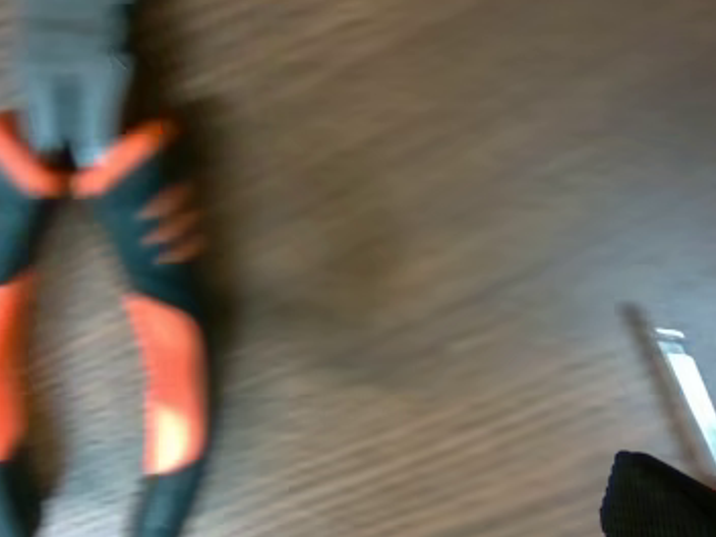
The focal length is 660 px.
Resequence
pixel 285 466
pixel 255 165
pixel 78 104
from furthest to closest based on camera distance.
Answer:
pixel 285 466 > pixel 255 165 > pixel 78 104

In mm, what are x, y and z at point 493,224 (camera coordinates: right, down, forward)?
(26, -9, 132)

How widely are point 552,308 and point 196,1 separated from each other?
0.299 ft

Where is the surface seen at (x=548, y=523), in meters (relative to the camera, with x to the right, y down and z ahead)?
(0.042, 0.057, 0.156)

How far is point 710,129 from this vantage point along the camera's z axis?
0.130m

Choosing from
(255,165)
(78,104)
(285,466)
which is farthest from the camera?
(285,466)

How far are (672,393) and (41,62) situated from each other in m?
0.139

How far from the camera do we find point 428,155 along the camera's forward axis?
0.126 m

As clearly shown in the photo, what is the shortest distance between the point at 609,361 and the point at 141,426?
99 millimetres

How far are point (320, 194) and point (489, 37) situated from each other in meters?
0.042

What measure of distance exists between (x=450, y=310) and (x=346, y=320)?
0.021 metres

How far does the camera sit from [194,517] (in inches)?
5.80

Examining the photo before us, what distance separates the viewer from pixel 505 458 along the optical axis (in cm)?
15.0

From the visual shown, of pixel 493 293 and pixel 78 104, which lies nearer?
pixel 78 104

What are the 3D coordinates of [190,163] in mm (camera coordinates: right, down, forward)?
(-32, -20, 122)

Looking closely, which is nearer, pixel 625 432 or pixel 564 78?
pixel 564 78

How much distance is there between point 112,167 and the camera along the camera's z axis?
104 mm

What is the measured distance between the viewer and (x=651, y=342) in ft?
0.471

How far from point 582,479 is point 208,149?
0.108 m

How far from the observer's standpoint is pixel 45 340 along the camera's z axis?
13.0 centimetres

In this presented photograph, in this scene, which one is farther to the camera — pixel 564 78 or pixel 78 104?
pixel 564 78

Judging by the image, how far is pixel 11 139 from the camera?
0.334 ft

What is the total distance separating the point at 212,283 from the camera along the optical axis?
130mm
